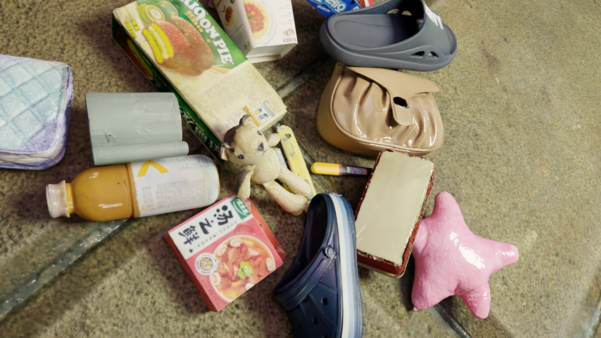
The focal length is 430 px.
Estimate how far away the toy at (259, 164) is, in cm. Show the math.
Edge pixels: (241, 118), (299, 214)
Actual span ≈ 14.6 cm
Apparent span = √((299 − 241)² + (214 − 118)²) = 112 px
Depth = focal length × actual span / apparent span = 430 × 14.6 / 112 = 56.1 cm
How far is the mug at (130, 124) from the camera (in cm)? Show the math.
Edge pixels: (89, 128), (182, 128)
Actual span ≈ 11.2 cm
Apparent span = 182 − 89 = 93 px
Depth = focal length × actual span / apparent span = 430 × 11.2 / 93 = 51.8 cm
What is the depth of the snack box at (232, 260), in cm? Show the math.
Edge pixels: (202, 210), (252, 287)
Actual span ≈ 11.7 cm
Apparent span = √((252 − 202)² + (287 − 210)²) = 92 px
Depth = focal length × actual span / apparent span = 430 × 11.7 / 92 = 54.7 cm
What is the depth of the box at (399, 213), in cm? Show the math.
Edge pixels: (407, 154), (370, 269)
Actual span ≈ 17.2 cm
Apparent span = √((407 − 370)² + (269 − 154)²) = 121 px
Depth = focal length × actual span / apparent span = 430 × 17.2 / 121 = 61.1 cm
